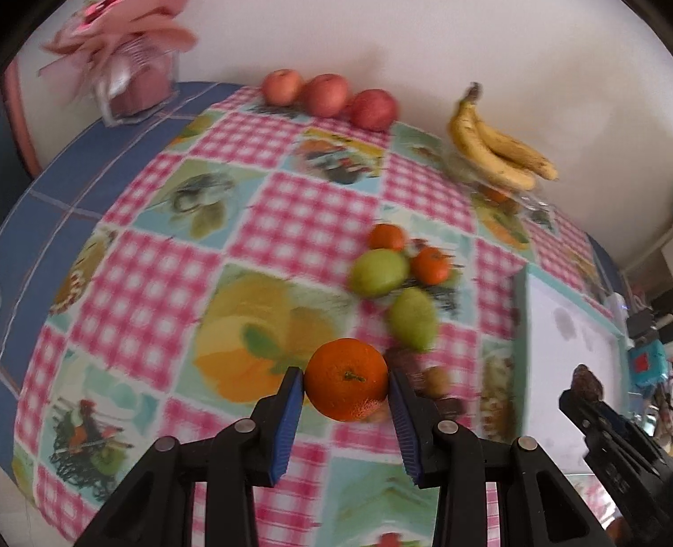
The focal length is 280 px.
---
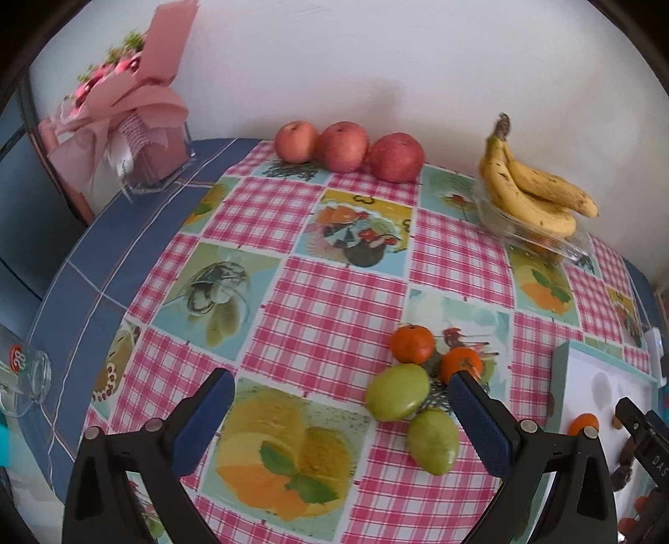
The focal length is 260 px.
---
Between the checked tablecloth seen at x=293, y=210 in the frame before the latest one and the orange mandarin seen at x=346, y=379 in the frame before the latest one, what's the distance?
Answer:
Approx. 19.8 cm.
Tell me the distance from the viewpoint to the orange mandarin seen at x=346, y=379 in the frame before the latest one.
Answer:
Approx. 10.9 cm.
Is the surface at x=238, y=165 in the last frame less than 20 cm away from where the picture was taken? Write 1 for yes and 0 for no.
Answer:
0
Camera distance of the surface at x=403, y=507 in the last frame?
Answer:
Approx. 14.6 cm.
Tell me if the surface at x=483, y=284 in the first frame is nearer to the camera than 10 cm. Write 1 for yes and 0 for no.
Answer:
0
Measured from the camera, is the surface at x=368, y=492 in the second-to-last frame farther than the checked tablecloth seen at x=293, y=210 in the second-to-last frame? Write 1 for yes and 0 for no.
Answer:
0
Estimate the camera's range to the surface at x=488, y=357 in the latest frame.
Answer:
Approx. 21.0 cm.
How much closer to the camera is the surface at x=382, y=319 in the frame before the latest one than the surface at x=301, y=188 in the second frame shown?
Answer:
9.0 cm.
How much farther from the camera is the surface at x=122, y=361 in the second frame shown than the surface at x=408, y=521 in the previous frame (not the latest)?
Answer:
5.9 cm.
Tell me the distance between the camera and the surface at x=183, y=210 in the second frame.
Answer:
Approx. 31.0 cm.
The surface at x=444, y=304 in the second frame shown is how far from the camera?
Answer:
Approx. 23.5 cm.
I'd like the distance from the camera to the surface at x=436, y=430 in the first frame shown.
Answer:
Approx. 7.0 cm.
